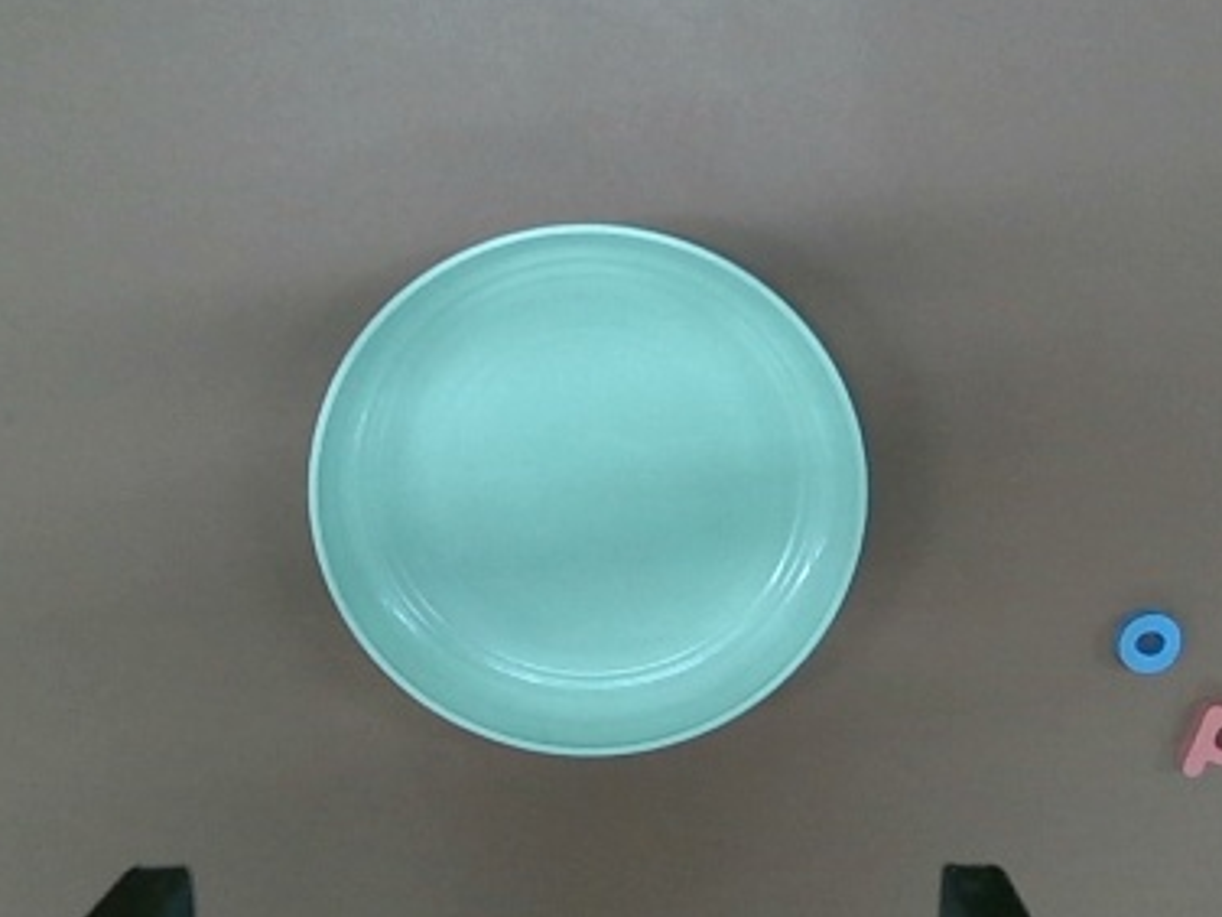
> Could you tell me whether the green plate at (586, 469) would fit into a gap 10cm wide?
no
